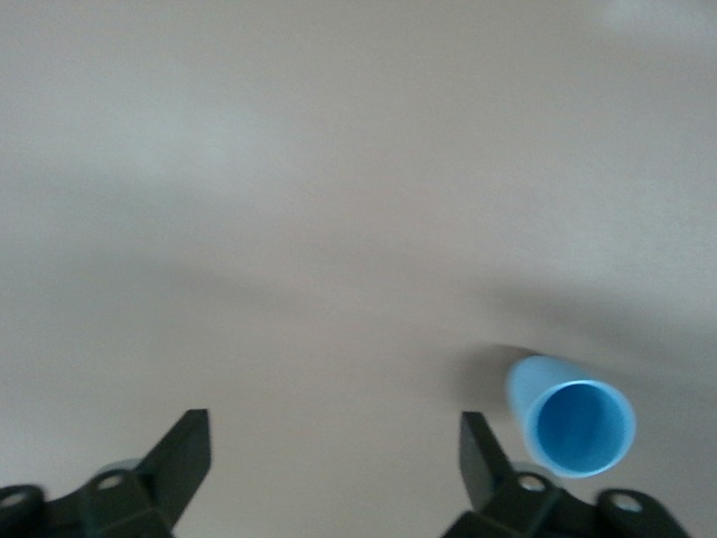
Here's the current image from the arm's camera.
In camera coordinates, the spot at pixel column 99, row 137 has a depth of four hundred thirty-three millimetres.
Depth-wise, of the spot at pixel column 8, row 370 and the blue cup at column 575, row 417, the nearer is the blue cup at column 575, row 417.
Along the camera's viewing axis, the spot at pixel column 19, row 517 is ninety-two millimetres out.
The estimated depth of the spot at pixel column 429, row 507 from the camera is four hundred fifty-one millimetres.
